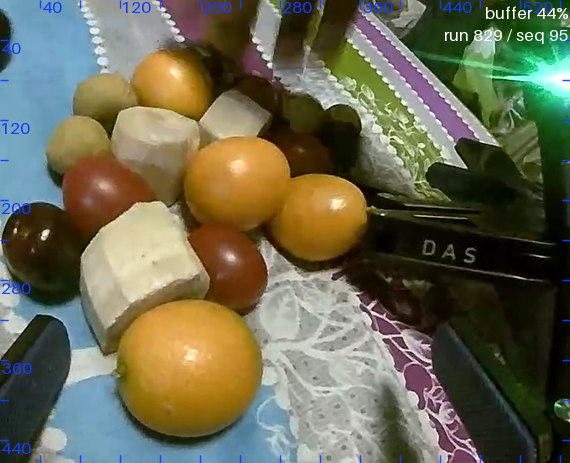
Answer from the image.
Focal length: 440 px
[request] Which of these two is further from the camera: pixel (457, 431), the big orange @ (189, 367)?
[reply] Pixel (457, 431)
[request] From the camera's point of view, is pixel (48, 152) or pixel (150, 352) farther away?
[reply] Pixel (48, 152)
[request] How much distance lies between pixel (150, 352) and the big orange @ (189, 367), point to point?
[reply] 0.010 m
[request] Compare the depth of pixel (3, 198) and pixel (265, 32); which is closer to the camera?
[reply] Pixel (3, 198)
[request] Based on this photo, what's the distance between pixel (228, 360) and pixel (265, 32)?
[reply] 0.260 m
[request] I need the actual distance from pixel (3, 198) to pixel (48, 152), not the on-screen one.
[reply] 0.022 m
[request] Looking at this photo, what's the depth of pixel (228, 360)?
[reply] 0.099 m
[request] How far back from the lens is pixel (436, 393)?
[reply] 0.152 m
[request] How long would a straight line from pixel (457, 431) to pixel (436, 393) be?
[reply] 0.018 m
